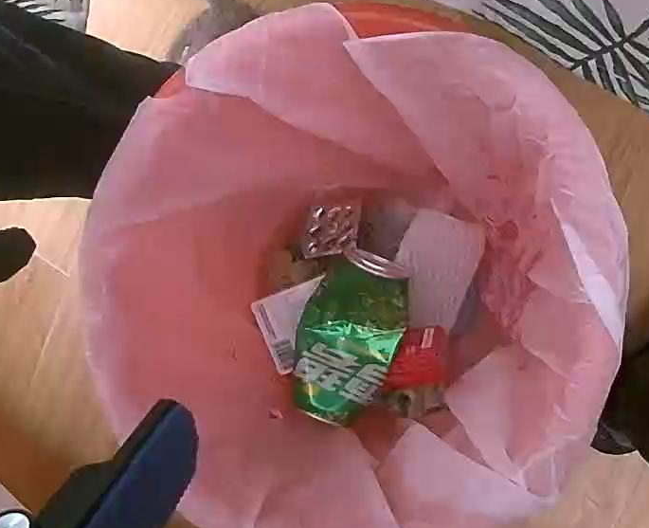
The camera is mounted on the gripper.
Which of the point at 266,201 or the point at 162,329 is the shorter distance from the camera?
point at 162,329
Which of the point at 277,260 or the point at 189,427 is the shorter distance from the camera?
point at 189,427
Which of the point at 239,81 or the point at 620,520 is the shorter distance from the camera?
point at 239,81
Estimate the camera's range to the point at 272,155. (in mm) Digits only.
414
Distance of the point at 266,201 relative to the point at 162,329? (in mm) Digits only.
147
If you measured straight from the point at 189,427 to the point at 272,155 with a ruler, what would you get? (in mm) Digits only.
320
